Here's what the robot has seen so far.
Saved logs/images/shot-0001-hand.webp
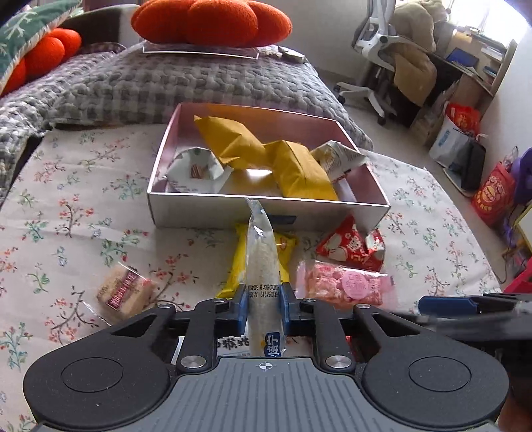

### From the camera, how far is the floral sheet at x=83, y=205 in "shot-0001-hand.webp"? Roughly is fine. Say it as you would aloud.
Twenty-two centimetres.

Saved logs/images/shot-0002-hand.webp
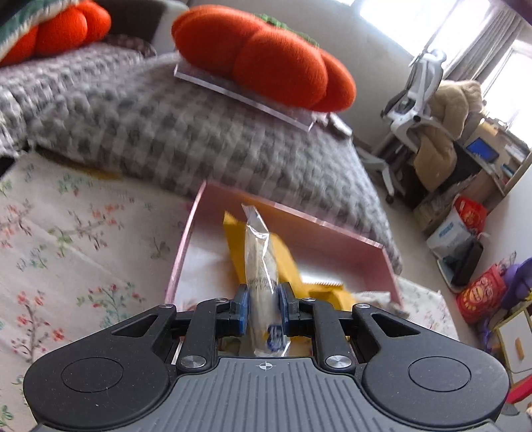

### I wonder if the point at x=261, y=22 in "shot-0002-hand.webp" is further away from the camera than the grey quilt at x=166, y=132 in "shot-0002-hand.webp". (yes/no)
Yes.

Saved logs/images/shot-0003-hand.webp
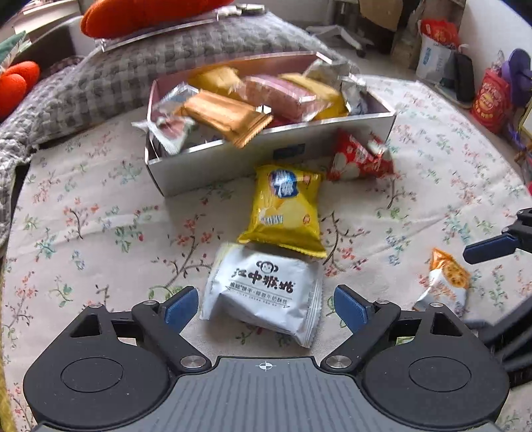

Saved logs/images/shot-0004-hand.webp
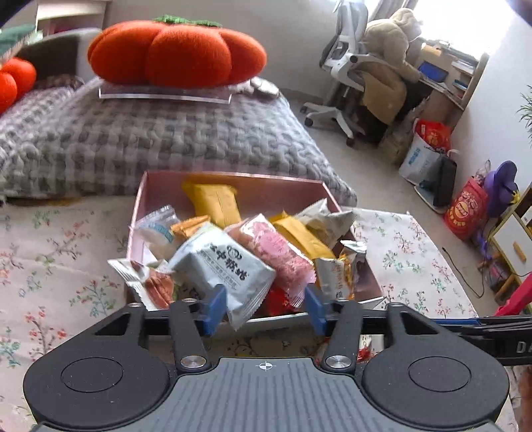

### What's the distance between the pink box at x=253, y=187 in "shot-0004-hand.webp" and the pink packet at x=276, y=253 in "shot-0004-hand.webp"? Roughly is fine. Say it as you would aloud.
Thirteen centimetres.

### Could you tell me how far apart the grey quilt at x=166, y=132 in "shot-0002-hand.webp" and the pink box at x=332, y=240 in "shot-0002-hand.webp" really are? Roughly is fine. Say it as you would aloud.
Twenty-three centimetres.

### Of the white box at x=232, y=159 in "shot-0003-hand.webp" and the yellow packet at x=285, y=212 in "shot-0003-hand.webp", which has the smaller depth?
The yellow packet.

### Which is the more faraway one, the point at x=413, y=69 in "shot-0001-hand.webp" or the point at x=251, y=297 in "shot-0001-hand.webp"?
The point at x=413, y=69 in "shot-0001-hand.webp".

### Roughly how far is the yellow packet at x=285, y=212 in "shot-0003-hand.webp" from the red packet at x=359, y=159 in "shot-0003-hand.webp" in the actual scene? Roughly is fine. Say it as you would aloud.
Nine centimetres.

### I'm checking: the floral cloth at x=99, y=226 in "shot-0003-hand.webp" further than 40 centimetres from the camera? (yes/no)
No.

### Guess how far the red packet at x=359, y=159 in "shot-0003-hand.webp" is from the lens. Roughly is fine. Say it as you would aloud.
Twenty-one centimetres.

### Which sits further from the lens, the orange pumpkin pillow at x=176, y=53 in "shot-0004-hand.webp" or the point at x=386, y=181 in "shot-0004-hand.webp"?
The point at x=386, y=181 in "shot-0004-hand.webp".

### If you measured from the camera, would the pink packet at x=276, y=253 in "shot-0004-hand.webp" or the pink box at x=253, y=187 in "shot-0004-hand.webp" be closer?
The pink packet.

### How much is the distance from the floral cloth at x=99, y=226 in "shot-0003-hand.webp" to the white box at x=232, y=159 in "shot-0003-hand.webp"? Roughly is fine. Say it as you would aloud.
Fourteen centimetres.

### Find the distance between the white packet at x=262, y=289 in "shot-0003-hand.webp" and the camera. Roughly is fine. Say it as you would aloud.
Sixteen centimetres.

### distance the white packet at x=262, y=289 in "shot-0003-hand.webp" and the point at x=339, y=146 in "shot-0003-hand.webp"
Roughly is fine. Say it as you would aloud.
Fifteen centimetres.

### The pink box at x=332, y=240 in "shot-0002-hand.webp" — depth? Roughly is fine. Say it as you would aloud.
Thirty centimetres.

